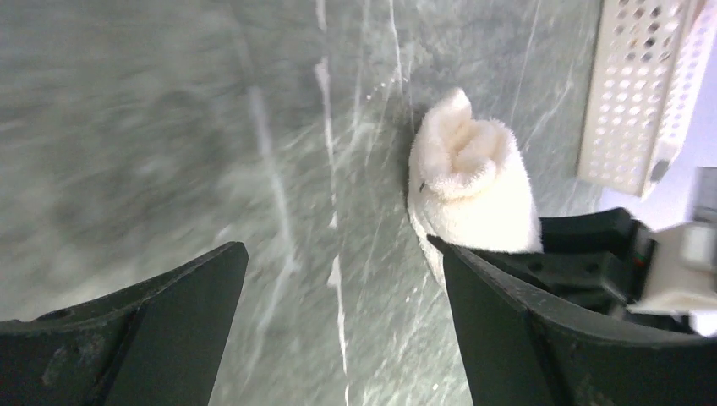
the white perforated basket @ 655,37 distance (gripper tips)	44.9 centimeters
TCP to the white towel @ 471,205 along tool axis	5.2 centimeters
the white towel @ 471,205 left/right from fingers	7.1 centimeters to the right
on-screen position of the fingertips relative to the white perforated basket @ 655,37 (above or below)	below
